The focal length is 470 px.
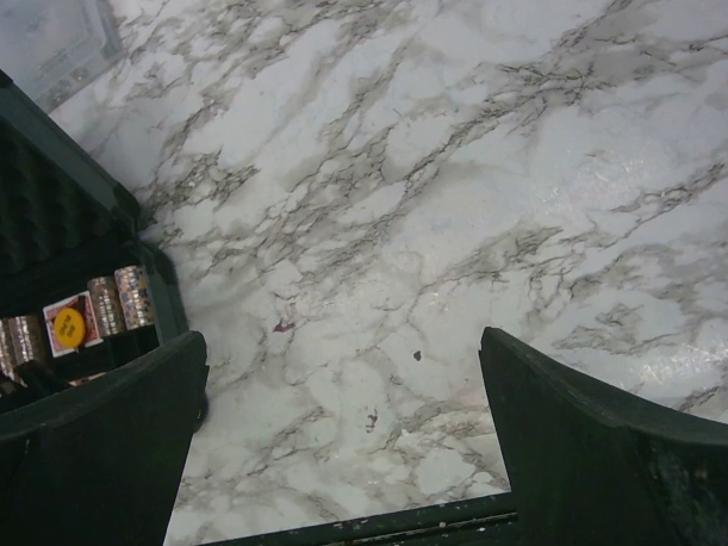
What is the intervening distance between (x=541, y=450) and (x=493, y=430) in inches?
13.66

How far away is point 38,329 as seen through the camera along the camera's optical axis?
23.08 inches

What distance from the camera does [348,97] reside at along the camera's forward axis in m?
0.468

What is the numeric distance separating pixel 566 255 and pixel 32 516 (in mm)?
400

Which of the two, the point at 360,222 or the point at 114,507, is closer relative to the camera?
the point at 114,507

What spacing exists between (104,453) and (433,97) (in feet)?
1.370

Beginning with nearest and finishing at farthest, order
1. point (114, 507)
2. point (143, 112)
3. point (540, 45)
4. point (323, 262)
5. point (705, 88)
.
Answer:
1. point (114, 507)
2. point (705, 88)
3. point (540, 45)
4. point (323, 262)
5. point (143, 112)

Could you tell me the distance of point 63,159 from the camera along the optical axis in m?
0.440

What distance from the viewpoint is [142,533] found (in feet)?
0.337

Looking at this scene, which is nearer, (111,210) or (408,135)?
(408,135)

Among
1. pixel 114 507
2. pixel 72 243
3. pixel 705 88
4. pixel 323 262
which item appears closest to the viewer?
pixel 114 507

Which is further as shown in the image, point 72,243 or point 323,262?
point 72,243

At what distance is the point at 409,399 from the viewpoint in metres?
0.447

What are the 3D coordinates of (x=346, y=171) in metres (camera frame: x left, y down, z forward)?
(0.018, -0.102, 0.469)

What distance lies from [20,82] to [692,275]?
794 mm

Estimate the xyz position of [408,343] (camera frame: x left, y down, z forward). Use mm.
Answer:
(-42, 68, 447)

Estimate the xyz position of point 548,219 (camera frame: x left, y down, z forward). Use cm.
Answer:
(-15.9, -4.6, 40.2)

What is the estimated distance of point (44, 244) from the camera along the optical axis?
1.742 ft

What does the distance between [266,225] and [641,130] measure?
0.358 m

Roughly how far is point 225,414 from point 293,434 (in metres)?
0.088

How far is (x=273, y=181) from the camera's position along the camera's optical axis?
498mm

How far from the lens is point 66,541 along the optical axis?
77 millimetres

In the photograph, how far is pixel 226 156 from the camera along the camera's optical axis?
1.703 ft
